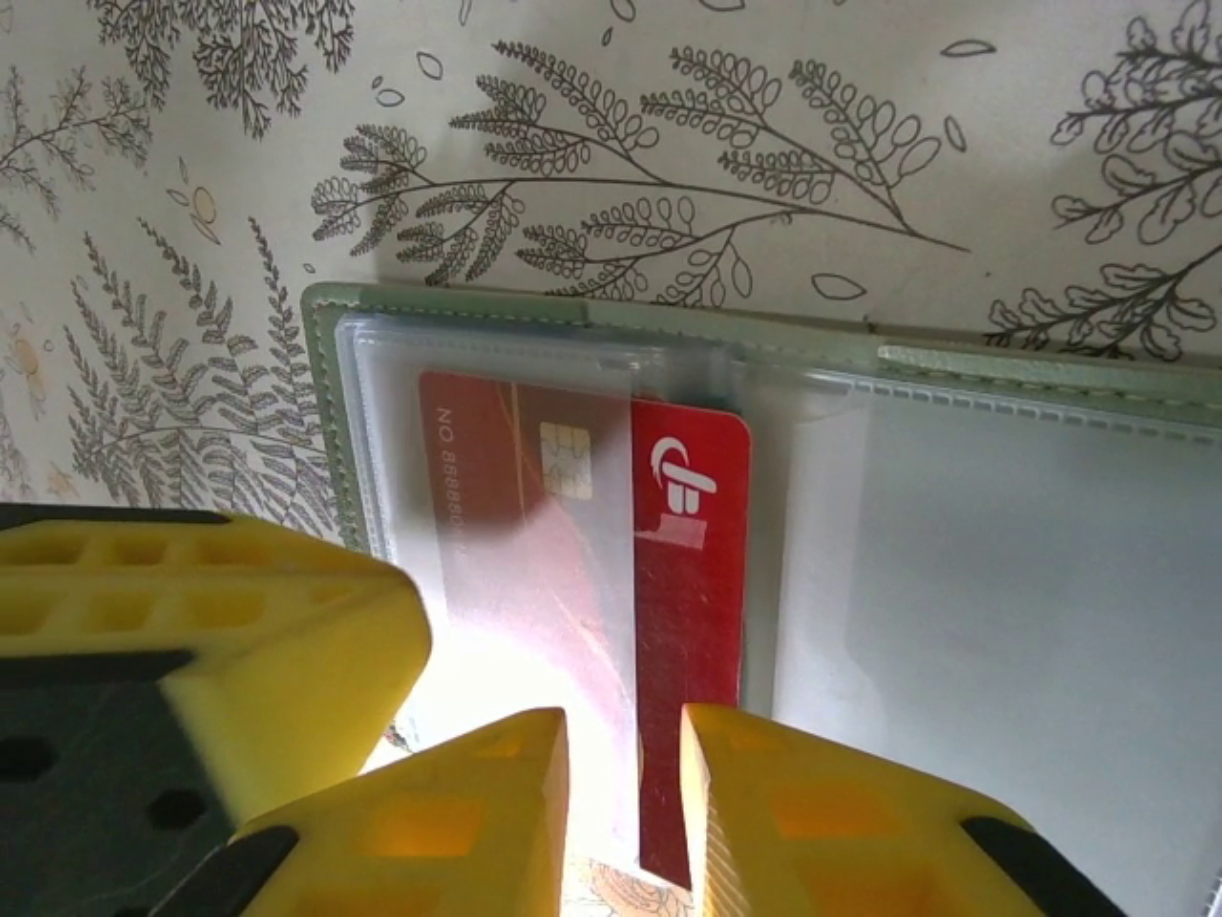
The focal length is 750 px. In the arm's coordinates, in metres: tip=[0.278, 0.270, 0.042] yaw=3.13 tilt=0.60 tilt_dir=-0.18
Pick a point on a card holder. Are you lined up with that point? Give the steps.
Card holder: at (986, 574)
Going straight down, the gripper lands at: (692, 670)
Error right in the picture ≈ 0.035 m
Error up in the picture ≈ 0.023 m
Picture right, in the arm's axes = (cos(yaw), sin(yaw)) = (cos(3.13), sin(3.13)) = (-1.000, 0.012)
Picture up, in the arm's axes = (-sin(yaw), cos(yaw)) = (-0.012, -1.000)
Move = error right × picture right + error up × picture up = 0.035 × (-1.000, 0.012) + 0.023 × (-0.012, -1.000) = (-0.035, -0.023) m
Target = tip + move = (0.278, 0.270) + (-0.035, -0.023) = (0.243, 0.247) m
Distance to move = √((-0.035)² + (-0.023)²) = 0.042 m
Lined up (within 0.02 m)? 0.042 ≥ 0.02, so no
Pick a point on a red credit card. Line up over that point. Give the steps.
Red credit card: at (690, 449)
Going straight down, the gripper lands at: (692, 670)
Error right in the picture ≈ -0.001 m
Error up in the picture ≈ 0.034 m
Picture right, in the arm's axes = (cos(yaw), sin(yaw)) = (cos(3.13), sin(3.13)) = (-1.000, 0.012)
Picture up, in the arm's axes = (-sin(yaw), cos(yaw)) = (-0.012, -1.000)
Move = error right × picture right + error up × picture up = -0.001 × (-1.000, 0.012) + 0.034 × (-0.012, -1.000) = (0.001, -0.034) m
Target = tip + move = (0.278, 0.270) + (0.001, -0.034) = (0.279, 0.236) m
Distance to move = √(0.001² + (-0.034)²) = 0.034 m
Lined up to begin with (within 0.02 m)? 0.034 ≥ 0.02, so no
